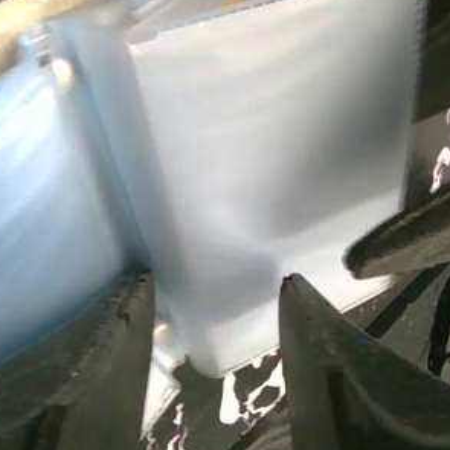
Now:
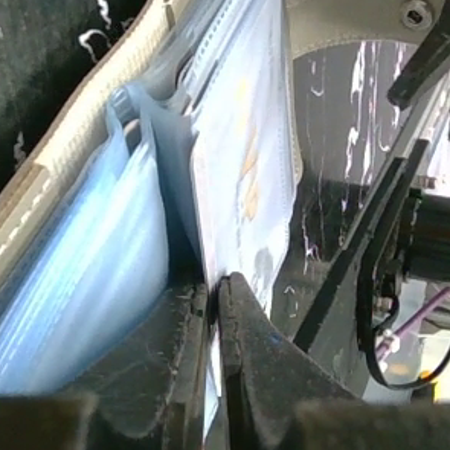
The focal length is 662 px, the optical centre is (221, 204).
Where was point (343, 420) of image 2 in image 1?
on the gripper
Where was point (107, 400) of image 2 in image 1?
on the gripper
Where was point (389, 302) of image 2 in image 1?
out of view
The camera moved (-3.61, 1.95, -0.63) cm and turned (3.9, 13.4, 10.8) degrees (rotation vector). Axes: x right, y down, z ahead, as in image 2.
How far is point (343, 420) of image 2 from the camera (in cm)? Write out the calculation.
Match in image 1: it moves with the camera, so can't triangulate
Depth ≈ 3.3 cm
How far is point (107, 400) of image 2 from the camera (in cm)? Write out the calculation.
Match in image 1: it moves with the camera, so can't triangulate
Depth ≈ 7.6 cm
